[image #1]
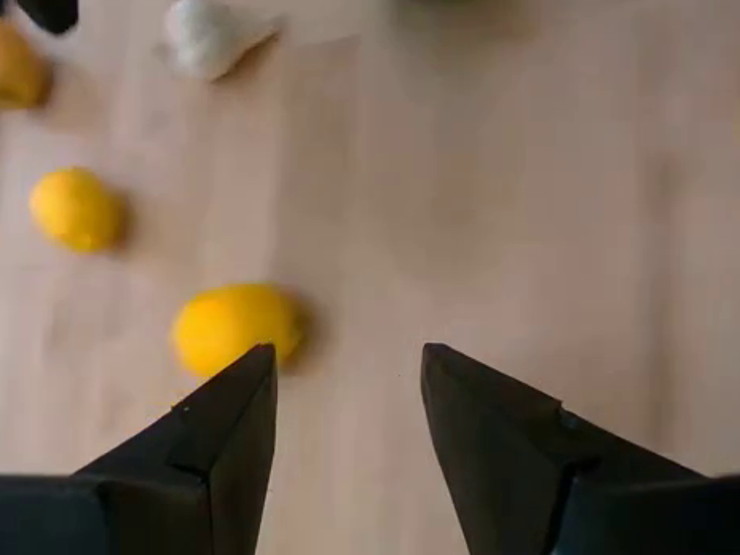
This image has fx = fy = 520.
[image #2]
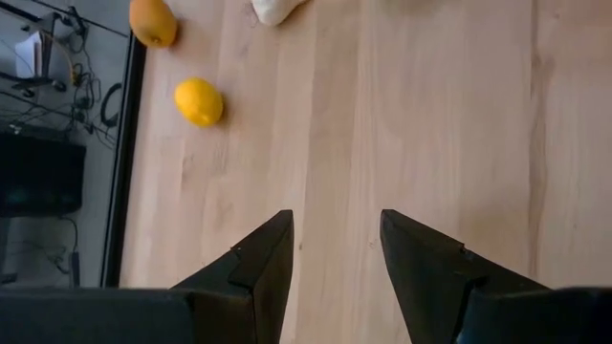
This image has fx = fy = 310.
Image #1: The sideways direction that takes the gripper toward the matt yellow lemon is left.
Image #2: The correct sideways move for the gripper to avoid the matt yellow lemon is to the right.
